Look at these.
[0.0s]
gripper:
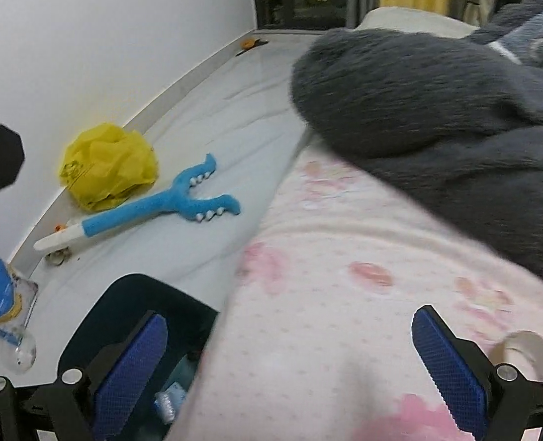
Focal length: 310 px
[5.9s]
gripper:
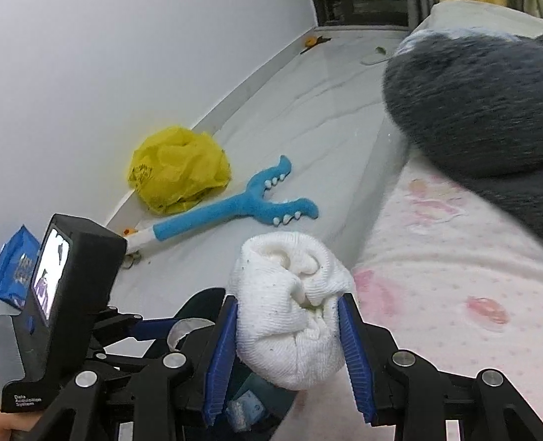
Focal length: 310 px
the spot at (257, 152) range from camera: 1.116 metres
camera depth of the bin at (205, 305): 0.422 metres
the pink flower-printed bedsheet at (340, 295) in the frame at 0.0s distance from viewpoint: 0.179 metres
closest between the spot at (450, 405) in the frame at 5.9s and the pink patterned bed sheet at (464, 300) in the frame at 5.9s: the spot at (450, 405) in the frame at 5.9s
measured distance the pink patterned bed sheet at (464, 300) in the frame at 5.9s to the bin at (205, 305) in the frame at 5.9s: 0.349 metres
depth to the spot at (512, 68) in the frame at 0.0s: 0.185 metres
